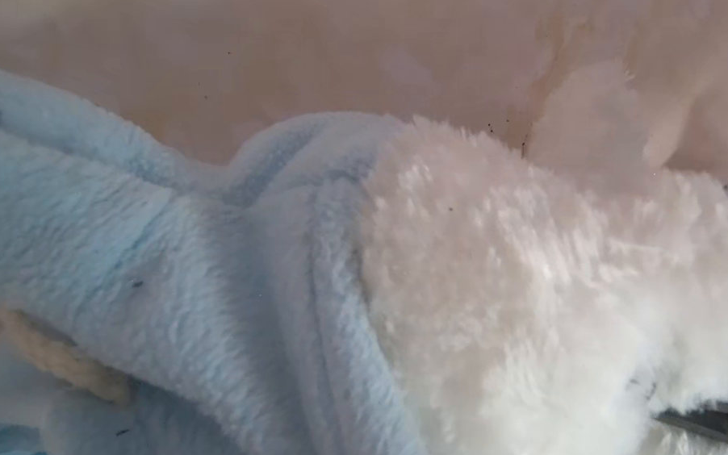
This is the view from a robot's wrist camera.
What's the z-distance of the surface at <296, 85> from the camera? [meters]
About 0.210 metres.
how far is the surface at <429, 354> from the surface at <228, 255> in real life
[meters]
About 0.037 metres.
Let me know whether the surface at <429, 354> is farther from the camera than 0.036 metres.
Yes.
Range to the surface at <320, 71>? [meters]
About 0.213 metres.
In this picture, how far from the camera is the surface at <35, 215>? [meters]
About 0.096 metres.
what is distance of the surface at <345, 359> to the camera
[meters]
About 0.082 metres.
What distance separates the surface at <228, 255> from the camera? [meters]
About 0.095 metres.
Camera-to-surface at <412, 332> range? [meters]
About 0.082 metres.
